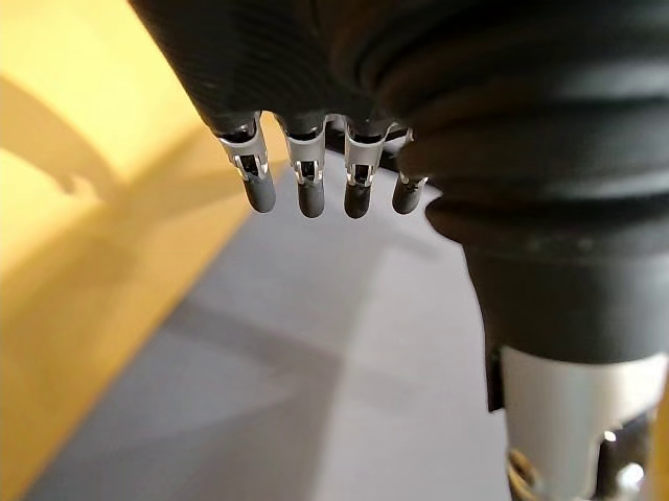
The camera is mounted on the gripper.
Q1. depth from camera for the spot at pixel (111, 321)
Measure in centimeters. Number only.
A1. 20.0

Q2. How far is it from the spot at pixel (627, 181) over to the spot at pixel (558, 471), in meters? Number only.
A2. 0.065

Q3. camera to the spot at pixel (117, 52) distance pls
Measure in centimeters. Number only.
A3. 18.1

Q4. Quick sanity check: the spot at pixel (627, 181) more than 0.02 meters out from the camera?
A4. Yes

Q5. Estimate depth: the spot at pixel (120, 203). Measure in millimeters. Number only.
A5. 198

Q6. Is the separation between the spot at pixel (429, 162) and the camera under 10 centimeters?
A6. Yes

